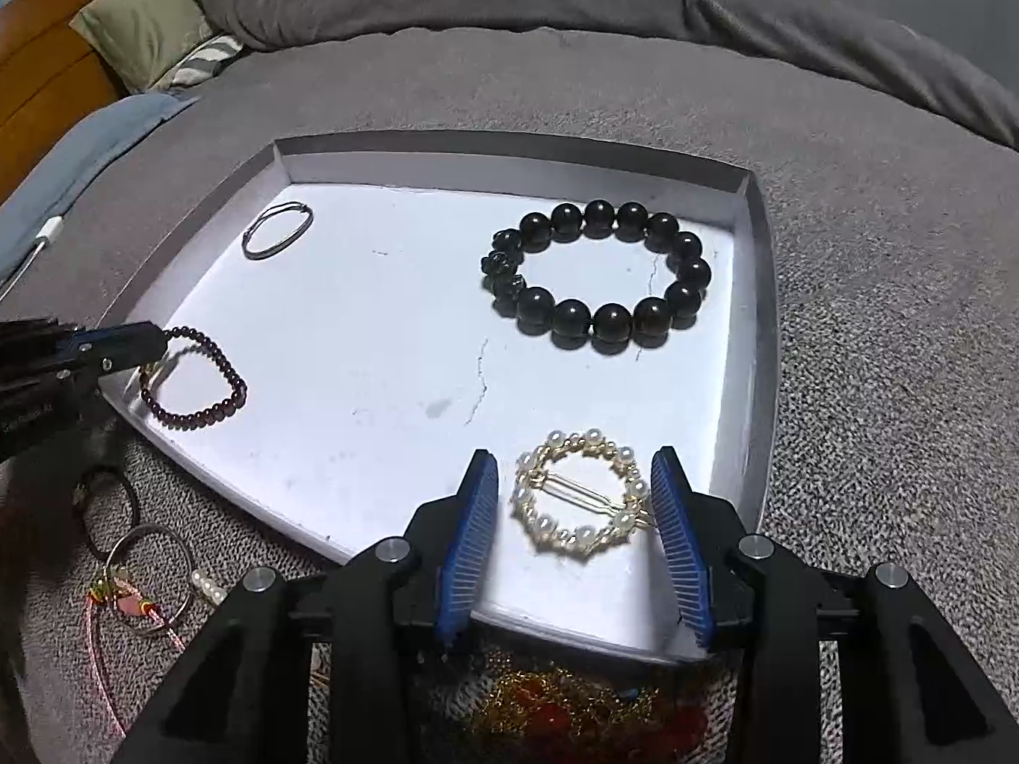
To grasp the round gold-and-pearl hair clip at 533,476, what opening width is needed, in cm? 3.9 cm.
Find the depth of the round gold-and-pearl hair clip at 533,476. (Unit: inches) 5.2 in.
